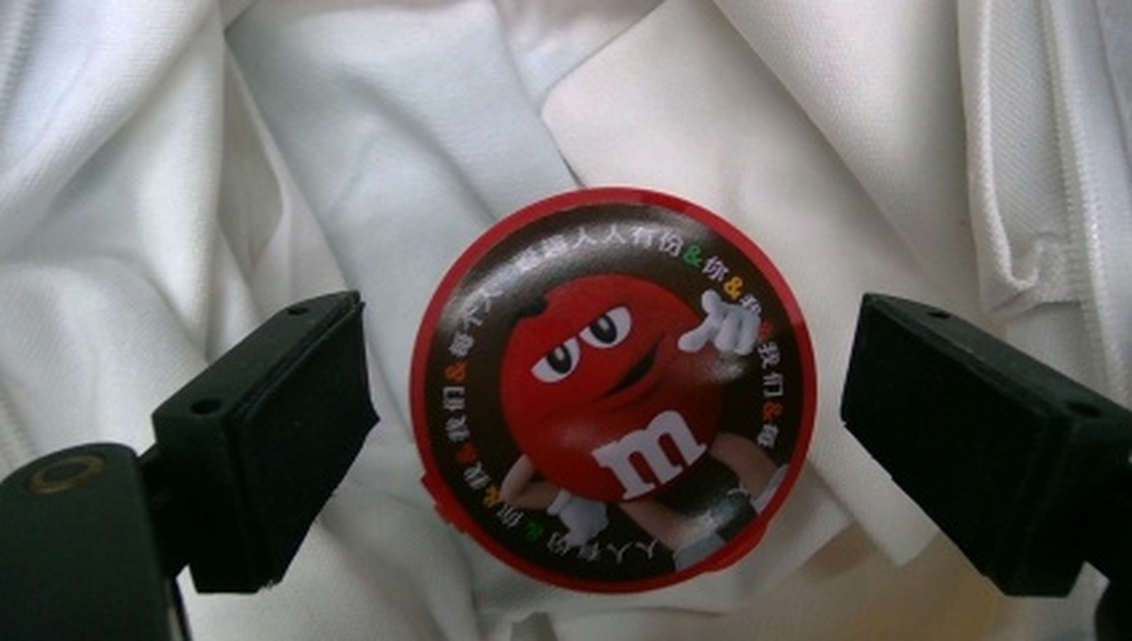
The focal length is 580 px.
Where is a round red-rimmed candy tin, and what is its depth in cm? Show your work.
Location: (615, 388)
Edge pixels: (412, 391), (815, 391)
Apparent size = 815 - 412 = 403 px
Physical size ~ 6.3 cm
Depth = focal length * physical size / apparent size = 580 * 6.3 / 403 = 9.1 cm
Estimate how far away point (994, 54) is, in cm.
11.5
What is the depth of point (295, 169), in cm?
16.4
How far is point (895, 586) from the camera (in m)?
0.157
